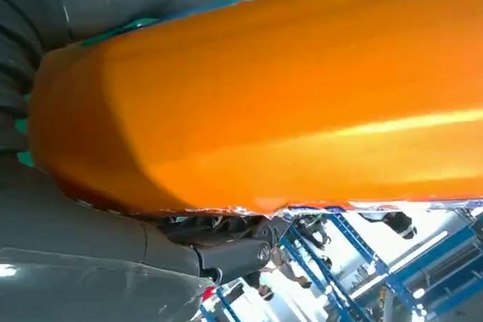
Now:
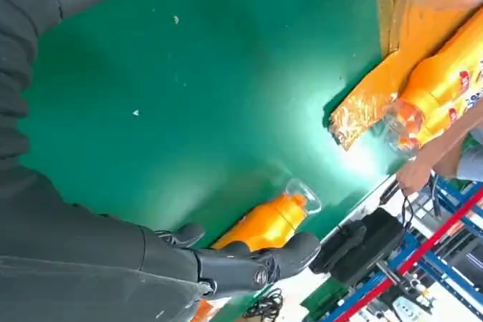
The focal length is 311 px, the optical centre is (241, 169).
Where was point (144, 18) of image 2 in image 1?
out of view
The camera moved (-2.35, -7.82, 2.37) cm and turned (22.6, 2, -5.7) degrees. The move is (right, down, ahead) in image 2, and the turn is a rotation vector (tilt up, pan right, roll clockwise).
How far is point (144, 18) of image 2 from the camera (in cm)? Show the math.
Same point in image 1: out of view, so can't triangulate
Depth by eye ≈ 20.2 cm
